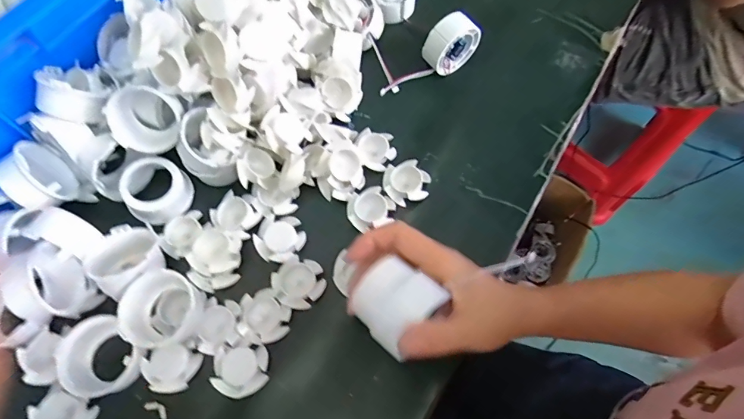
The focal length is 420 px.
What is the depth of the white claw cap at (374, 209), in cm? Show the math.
Opposite edges: (351, 223), (393, 202)
True size ≈ 4.1 cm
Size in the image = sqrt((393 - 351)^2 + (223 - 202)^2) = 47 px
Distance = focal length * true size / size in the image = 420 * 4.1 / 47 = 36.6 cm
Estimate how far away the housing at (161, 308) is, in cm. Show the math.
Opposite edges: (117, 308), (203, 308)
True size ≈ 6.5 cm
Size in the image = 203 - 117 = 86 px
Distance = focal length * true size / size in the image = 420 * 6.5 / 86 = 31.7 cm
